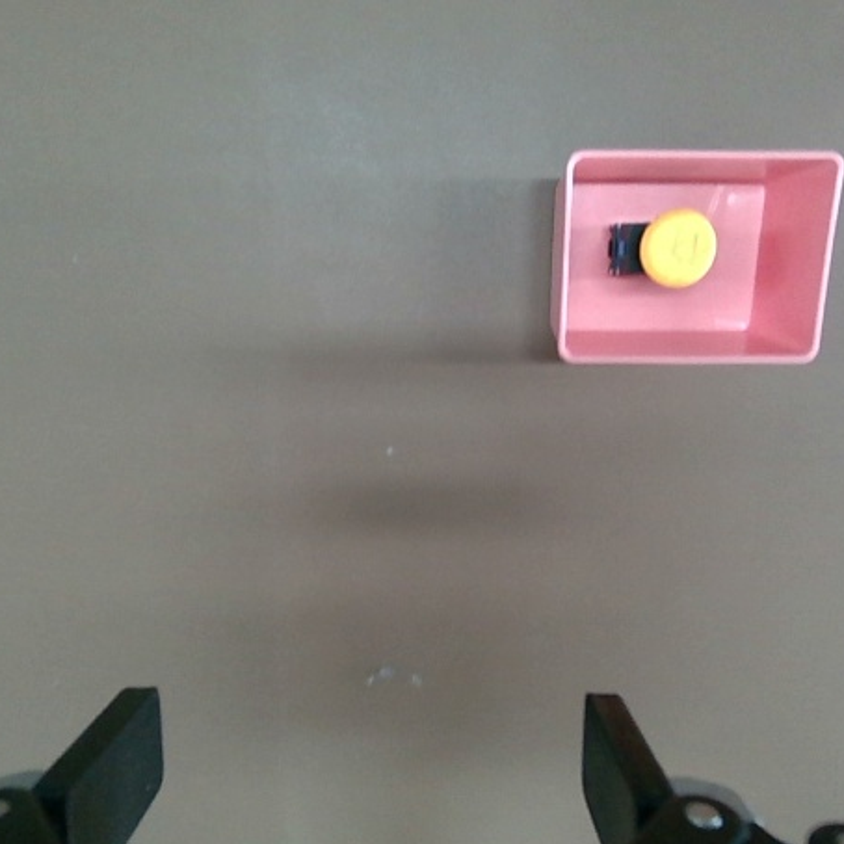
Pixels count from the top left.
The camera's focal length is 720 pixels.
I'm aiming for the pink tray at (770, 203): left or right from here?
Right, no doubt.
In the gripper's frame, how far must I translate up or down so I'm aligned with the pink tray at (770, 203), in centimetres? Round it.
The gripper's vertical error to the pink tray at (770, 203), expressed in its own frame, is 18 centimetres up.
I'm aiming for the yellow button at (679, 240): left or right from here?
Right, no doubt.
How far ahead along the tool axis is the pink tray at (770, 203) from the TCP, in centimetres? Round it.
Estimated 29 centimetres.
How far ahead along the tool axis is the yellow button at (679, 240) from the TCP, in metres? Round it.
Roughly 0.22 metres ahead of the tips.
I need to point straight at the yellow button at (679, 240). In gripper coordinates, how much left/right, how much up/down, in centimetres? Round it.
The gripper should go 14 centimetres to the right and 14 centimetres up.
